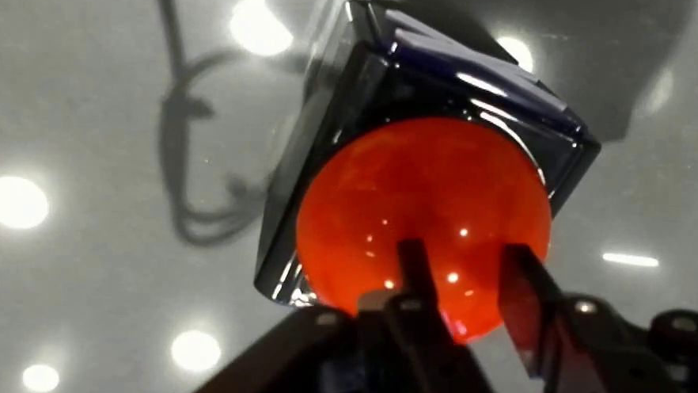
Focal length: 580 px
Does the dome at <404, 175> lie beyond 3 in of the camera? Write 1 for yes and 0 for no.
1
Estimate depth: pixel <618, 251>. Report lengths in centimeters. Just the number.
32.2
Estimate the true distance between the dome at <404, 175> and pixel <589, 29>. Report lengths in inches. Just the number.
5.9
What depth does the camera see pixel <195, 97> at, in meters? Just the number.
0.270
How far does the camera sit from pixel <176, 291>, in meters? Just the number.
0.324
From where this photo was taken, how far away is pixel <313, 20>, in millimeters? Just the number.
255
